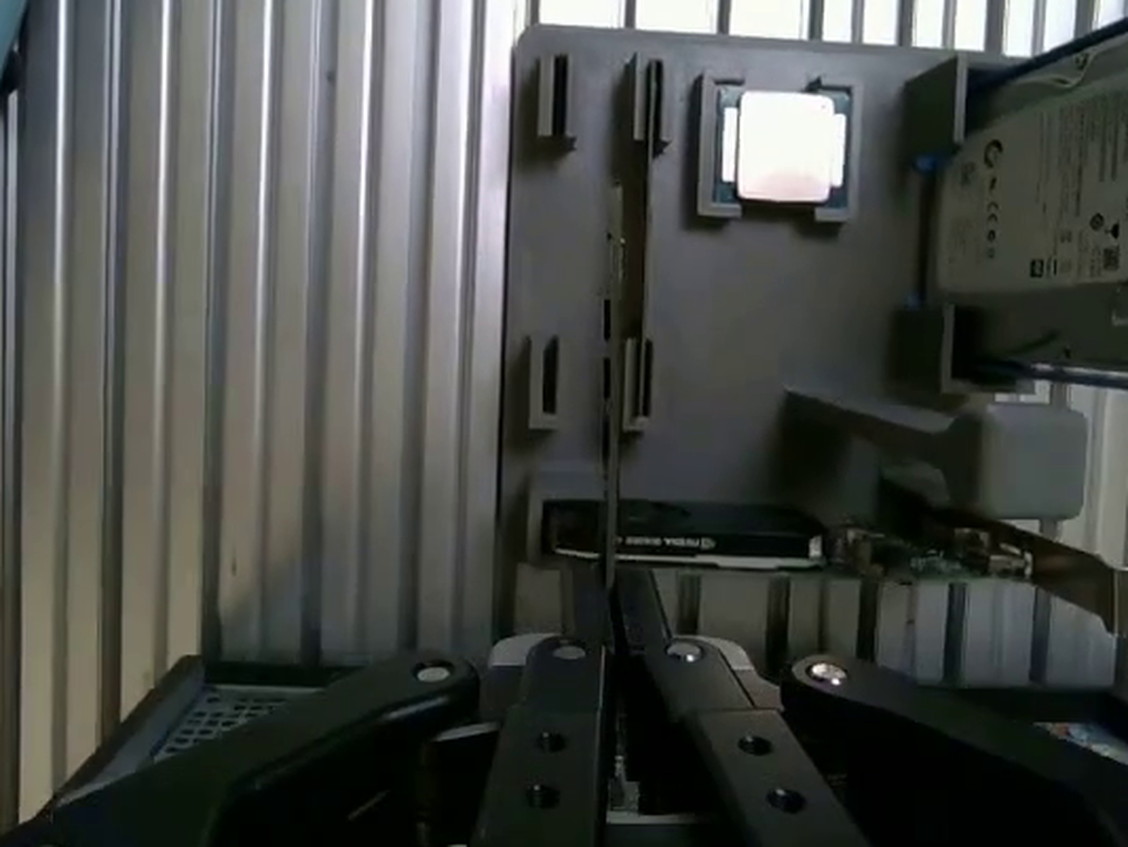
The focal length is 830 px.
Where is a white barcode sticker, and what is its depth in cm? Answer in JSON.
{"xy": [1053, 197], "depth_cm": 26.8}
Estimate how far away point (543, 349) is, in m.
0.330
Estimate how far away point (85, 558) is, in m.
0.334
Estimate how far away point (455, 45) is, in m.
0.337
